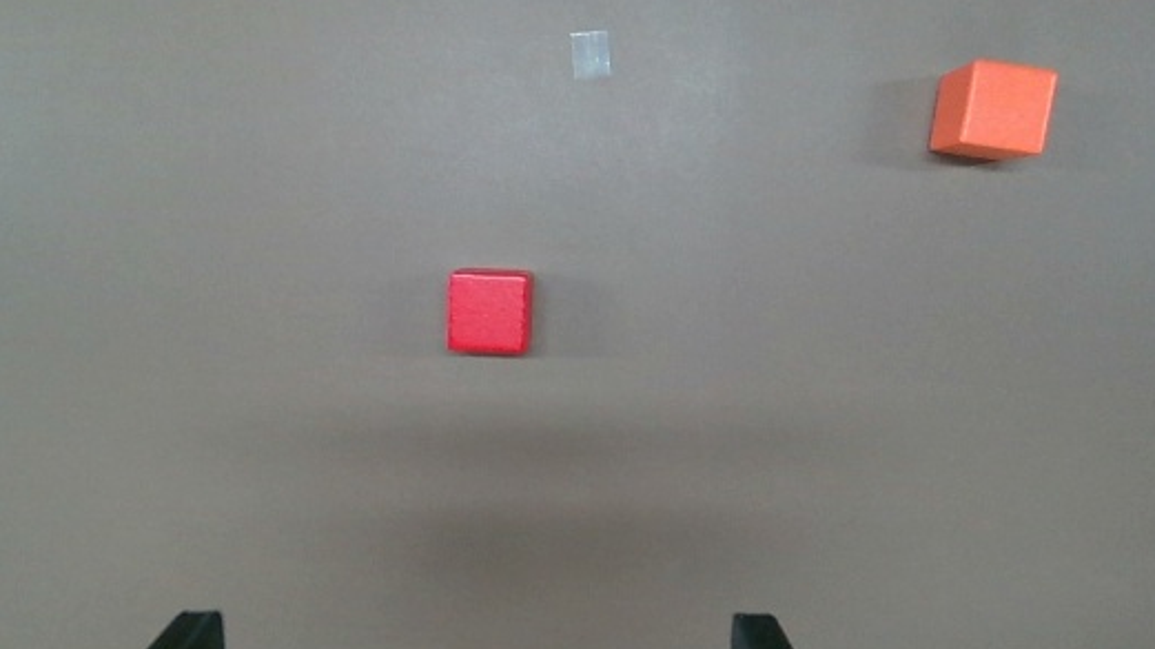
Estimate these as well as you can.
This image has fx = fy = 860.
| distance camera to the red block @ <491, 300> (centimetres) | 52.6 |
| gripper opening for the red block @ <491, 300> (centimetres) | 5.0 |
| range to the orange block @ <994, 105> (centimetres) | 49.9 |
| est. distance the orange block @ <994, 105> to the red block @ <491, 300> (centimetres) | 31.8 |
